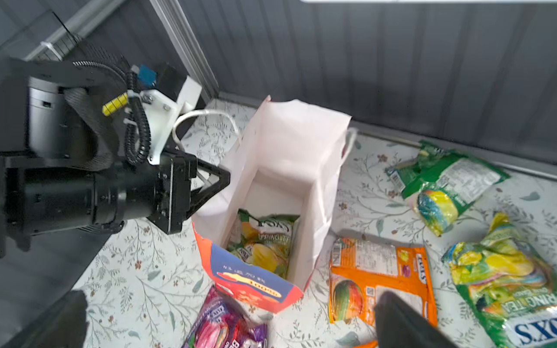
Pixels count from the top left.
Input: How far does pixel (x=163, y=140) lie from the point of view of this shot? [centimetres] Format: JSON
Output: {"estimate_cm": 25.2}
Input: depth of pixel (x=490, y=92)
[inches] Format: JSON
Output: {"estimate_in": 19.9}
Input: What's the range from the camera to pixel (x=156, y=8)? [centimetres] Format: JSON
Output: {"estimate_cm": 61.7}
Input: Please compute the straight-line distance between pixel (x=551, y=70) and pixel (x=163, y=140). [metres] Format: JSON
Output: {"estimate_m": 0.512}
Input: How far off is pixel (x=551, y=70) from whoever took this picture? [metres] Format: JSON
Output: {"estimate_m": 0.442}
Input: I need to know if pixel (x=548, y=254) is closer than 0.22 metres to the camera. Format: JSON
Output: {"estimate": false}
